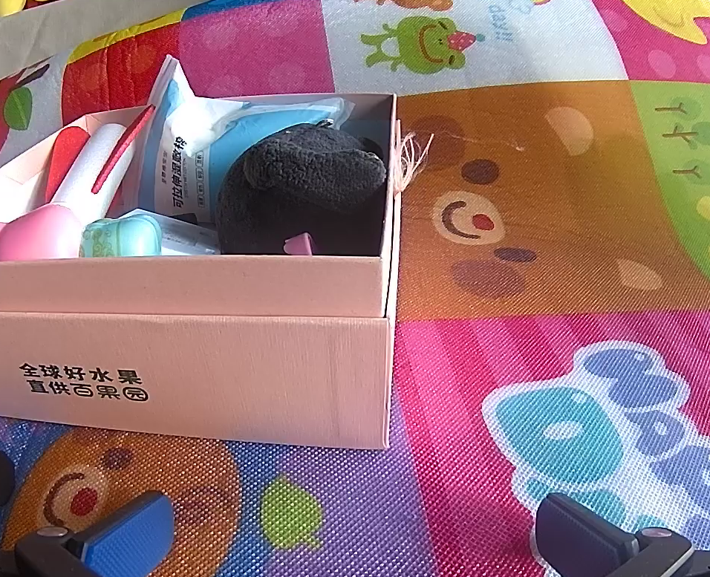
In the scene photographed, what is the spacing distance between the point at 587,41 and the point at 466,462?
31.7 cm

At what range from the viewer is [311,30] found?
34.4 cm

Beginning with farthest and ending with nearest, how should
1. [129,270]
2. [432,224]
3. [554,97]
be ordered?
[554,97] > [432,224] > [129,270]

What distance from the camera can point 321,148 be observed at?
0.20 m

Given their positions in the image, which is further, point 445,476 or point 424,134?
point 424,134

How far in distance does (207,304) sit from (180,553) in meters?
0.07

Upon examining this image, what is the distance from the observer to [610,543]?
0.09m

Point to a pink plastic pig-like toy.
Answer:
(37, 233)

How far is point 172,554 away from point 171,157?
0.665 ft

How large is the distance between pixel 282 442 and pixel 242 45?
283 mm

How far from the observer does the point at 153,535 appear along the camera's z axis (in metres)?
0.11

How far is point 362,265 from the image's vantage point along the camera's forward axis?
13.7 cm

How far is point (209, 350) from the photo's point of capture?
5.94 inches

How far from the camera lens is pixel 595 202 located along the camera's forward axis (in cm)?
31.6

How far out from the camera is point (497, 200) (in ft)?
1.03

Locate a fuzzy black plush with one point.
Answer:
[306,189]

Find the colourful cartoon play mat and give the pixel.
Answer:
[607,385]

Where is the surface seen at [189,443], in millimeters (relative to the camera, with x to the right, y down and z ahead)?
(-55, 50, 170)

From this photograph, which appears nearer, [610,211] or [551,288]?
[551,288]

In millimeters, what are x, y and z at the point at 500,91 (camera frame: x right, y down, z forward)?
(93, -130, 335)
